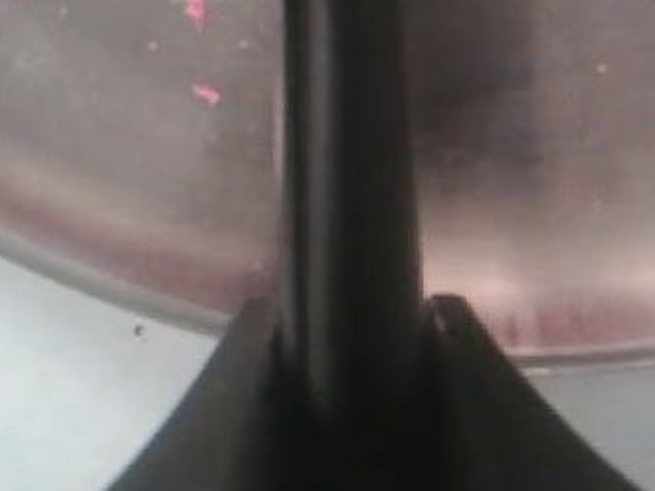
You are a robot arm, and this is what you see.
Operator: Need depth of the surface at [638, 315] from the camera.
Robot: 124 mm.
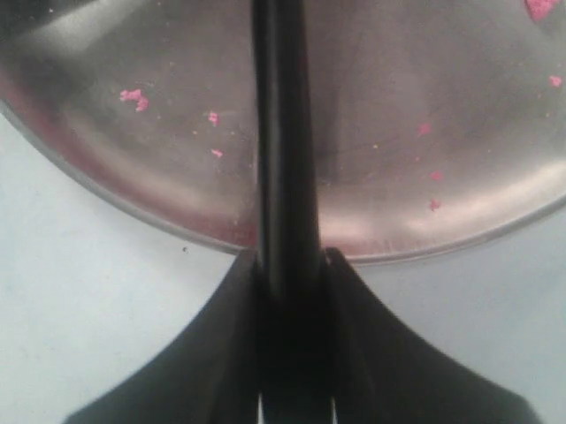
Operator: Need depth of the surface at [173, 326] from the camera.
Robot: 156 mm.
